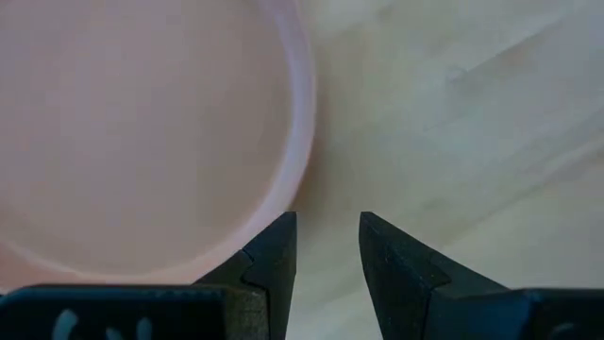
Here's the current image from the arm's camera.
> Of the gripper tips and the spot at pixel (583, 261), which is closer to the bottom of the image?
The spot at pixel (583, 261)
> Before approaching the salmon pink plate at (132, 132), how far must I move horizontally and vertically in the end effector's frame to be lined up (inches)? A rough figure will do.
4 inches to the left and 1 inch up
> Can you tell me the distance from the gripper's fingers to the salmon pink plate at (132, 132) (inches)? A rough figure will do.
Roughly 4 inches
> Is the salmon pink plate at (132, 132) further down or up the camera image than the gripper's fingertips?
Up
